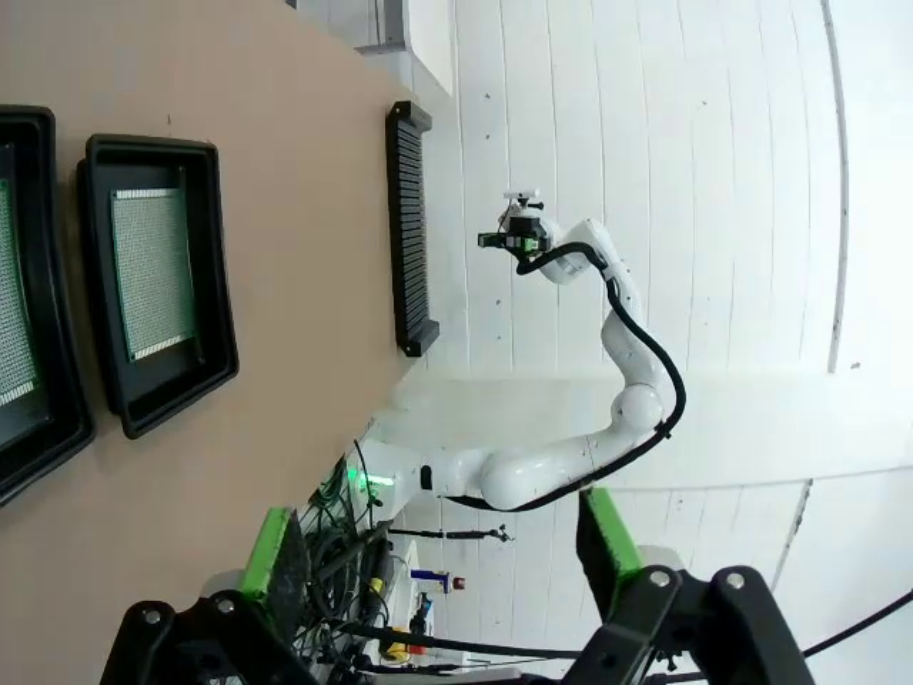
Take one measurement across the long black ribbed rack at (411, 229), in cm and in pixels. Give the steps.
Physical size: about 48.0 cm
Edges: (406, 101), (417, 356)
Size in the image = sqrt((417 - 406)^2 + (356 - 101)^2) = 255 px
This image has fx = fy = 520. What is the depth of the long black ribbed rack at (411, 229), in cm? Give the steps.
Distance = focal length * physical size / size in the image = 520 * 48.0 / 255 = 97.9 cm
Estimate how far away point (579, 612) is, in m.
2.586
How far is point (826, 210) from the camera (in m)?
1.851
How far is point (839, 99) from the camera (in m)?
1.677
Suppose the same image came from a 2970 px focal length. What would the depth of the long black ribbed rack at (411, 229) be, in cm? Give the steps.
Distance = focal length * physical size / size in the image = 2970 * 48.0 / 255 = 559.1 cm
